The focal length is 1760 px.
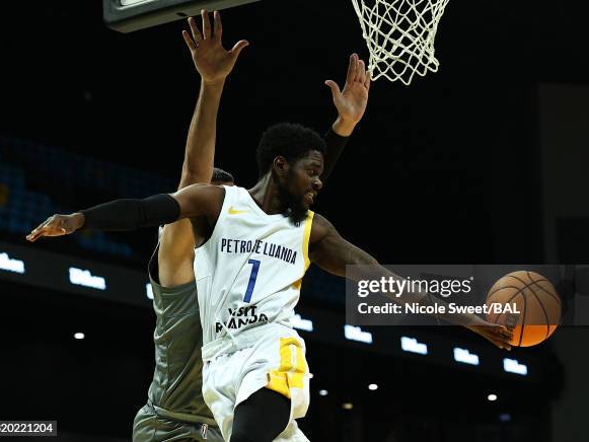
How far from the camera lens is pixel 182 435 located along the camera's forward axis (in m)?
6.29

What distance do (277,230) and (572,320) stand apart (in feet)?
64.6

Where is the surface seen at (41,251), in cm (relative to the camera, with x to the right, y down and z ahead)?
(-257, 31, 1783)

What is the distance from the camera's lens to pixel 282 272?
535 cm

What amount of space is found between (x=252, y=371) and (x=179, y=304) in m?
1.43

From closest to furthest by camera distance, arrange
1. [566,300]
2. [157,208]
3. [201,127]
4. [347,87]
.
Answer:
[157,208] < [201,127] < [347,87] < [566,300]

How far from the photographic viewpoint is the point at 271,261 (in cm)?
533

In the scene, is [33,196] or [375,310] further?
[375,310]

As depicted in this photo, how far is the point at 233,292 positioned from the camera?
5.26 metres

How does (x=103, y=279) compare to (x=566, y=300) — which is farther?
(x=566, y=300)

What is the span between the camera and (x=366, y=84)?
23.8 ft

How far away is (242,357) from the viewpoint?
516 centimetres

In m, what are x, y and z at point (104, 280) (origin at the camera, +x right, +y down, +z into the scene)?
(-2.02, 0.63, 18.72)

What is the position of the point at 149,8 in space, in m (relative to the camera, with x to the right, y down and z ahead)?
(-0.59, -0.87, 7.21)

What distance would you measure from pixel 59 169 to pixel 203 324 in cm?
1599

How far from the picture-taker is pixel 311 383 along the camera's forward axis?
78.0ft

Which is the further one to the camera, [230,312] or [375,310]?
[375,310]

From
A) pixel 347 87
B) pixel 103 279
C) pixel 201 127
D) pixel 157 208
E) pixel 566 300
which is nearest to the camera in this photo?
pixel 157 208

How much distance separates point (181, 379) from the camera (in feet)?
20.9

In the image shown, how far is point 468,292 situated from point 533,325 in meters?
16.8

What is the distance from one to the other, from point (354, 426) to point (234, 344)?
19.5 metres

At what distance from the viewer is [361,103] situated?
7.12 m

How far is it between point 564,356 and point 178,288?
64.2 feet
